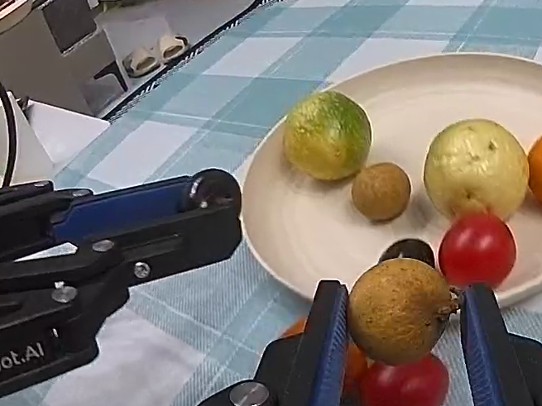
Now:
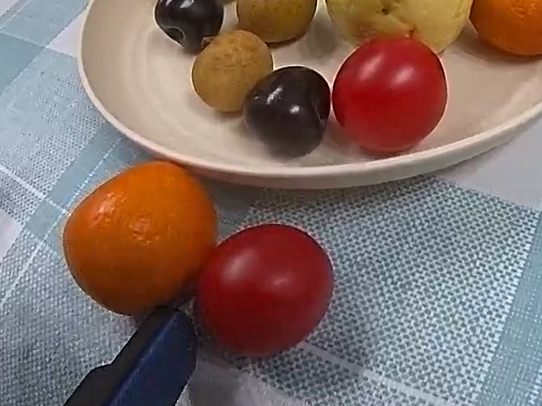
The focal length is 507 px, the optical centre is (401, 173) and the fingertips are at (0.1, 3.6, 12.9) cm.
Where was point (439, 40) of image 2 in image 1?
[507, 212]
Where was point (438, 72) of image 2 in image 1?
[508, 236]
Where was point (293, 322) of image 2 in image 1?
out of view
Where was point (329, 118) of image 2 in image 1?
[435, 272]
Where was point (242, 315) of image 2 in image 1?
out of view
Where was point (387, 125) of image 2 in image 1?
[477, 277]
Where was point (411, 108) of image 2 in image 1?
[492, 264]
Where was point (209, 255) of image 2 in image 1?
[366, 369]
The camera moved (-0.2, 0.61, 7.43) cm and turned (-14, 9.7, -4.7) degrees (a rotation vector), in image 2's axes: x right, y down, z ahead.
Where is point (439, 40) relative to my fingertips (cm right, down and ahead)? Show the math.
Same point in image 1: (507, 212)
Lens distortion: too large to triangulate
Depth by eye ≈ 16.4 cm
Right of the camera = (x - centre x) · depth / focal length = (439 - 401) · 16.4 / 507 = 1.2 cm
Down from the camera = (y - centre y) · depth / focal length = (40 - 173) · 16.4 / 507 = -4.3 cm
Offset = (right, down, depth) - fingertips = (1.2, -4.3, 16.4) - (0.1, 3.6, 12.9) = (1.1, -7.9, 3.5) cm
If I closed now, would that point be between the fingertips? no
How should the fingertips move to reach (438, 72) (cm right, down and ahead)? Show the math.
Same point in image 1: (508, 236)
Lens distortion: too large to triangulate
Depth by eye ≈ 14.5 cm
Right of the camera = (x - centre x) · depth / focal length = (438 - 401) · 14.5 / 507 = 1.1 cm
Down from the camera = (y - centre y) · depth / focal length = (72 - 173) · 14.5 / 507 = -2.9 cm
Offset = (right, down, depth) - fingertips = (1.1, -2.9, 14.5) - (0.1, 3.6, 12.9) = (1.0, -6.5, 1.6) cm
If I closed now, would that point be between the fingertips? no
